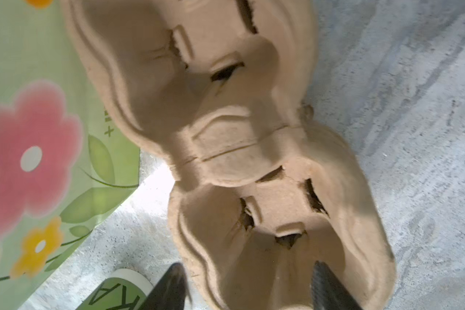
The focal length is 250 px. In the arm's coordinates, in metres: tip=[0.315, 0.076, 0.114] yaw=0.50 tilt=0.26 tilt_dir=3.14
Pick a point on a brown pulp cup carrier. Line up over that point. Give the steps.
Brown pulp cup carrier: at (189, 15)
Where the gripper would land: (268, 185)
Error right in the picture ≈ -0.045 m
Error up in the picture ≈ 0.092 m
Picture right, in the arm's axes = (cos(yaw), sin(yaw)) = (cos(0.50), sin(0.50)) = (0.878, 0.479)
Picture up, in the arm's axes = (-sin(yaw), cos(yaw)) = (-0.479, 0.878)
Move = error right × picture right + error up × picture up = -0.045 × (0.878, 0.479) + 0.092 × (-0.479, 0.878) = (-0.084, 0.059) m
Goal = tip + move = (0.315, 0.076) + (-0.084, 0.059) = (0.231, 0.135) m
Distance to move = √((-0.084)² + 0.059²) = 0.103 m
Lined up before the move (within 0.02 m)? 0.103 ≥ 0.02, so no
